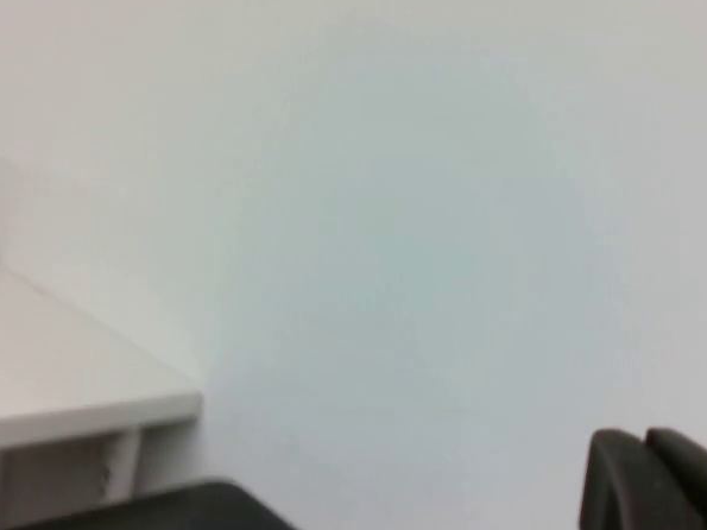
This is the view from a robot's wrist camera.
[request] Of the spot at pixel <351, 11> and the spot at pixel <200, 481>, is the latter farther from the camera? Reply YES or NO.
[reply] YES
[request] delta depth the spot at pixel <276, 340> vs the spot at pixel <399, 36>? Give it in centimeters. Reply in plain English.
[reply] The front-to-back separation from the spot at pixel <399, 36> back to the spot at pixel <276, 340> is 10.5 cm.
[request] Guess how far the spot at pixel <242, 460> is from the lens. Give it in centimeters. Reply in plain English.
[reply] The spot at pixel <242, 460> lies at roughly 76.5 cm from the camera.
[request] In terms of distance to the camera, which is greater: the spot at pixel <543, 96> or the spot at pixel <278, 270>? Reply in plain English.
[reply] Between the spot at pixel <543, 96> and the spot at pixel <278, 270>, the more distant from the lens is the spot at pixel <278, 270>.
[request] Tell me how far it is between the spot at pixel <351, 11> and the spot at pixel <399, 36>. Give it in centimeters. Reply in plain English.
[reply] distance from the spot at pixel <351, 11> to the spot at pixel <399, 36> is roughly 6.2 cm
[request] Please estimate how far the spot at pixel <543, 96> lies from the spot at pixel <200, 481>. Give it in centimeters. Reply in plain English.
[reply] The distance separating the spot at pixel <543, 96> and the spot at pixel <200, 481> is roughly 55.0 cm.
